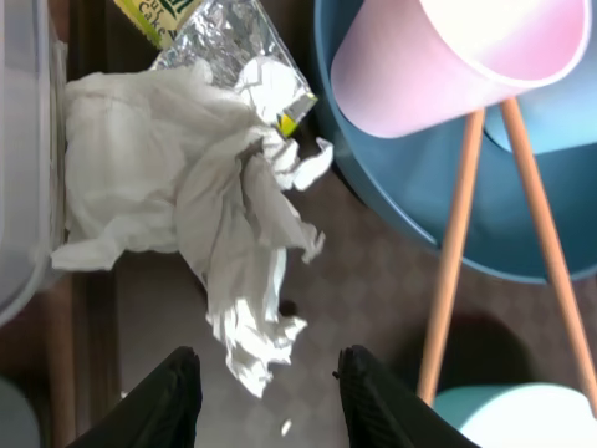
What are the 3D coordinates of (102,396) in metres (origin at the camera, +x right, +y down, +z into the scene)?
(-0.078, 0.068, 0.154)

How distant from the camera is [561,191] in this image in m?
0.23

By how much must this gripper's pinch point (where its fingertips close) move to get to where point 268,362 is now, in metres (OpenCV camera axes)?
(-0.004, 0.022, 0.069)

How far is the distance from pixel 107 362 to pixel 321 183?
12.5 cm

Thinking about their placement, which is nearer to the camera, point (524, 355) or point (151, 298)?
point (151, 298)

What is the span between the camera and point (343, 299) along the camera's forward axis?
197 millimetres

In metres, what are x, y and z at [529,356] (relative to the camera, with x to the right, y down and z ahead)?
(0.126, 0.073, 0.231)

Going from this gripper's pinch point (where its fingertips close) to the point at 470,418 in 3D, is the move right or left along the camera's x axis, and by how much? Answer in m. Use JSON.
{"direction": "right", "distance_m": 0.073}

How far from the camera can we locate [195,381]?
0.09m

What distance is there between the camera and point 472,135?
0.19m

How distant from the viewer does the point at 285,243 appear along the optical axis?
0.13m

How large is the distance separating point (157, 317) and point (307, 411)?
0.08 meters

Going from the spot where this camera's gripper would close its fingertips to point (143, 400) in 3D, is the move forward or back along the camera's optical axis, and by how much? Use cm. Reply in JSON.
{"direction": "back", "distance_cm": 2.6}

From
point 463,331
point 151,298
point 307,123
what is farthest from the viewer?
point 463,331

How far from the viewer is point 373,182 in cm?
15.5

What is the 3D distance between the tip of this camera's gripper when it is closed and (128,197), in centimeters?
7.7

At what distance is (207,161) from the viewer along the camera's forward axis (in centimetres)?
14.5

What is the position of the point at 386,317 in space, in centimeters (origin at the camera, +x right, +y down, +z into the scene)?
(4.3, 4.6, 20.3)

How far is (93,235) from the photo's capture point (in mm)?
126

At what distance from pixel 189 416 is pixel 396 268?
143 mm

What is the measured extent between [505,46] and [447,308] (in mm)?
106

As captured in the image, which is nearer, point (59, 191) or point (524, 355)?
point (59, 191)

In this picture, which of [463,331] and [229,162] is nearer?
[229,162]

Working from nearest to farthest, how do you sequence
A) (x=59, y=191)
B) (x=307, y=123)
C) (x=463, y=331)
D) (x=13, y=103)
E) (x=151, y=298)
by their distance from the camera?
(x=13, y=103) → (x=59, y=191) → (x=151, y=298) → (x=307, y=123) → (x=463, y=331)

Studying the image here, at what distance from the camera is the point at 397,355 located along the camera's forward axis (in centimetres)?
20.2

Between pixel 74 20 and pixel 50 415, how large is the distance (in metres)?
0.16

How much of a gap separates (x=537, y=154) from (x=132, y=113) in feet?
0.73
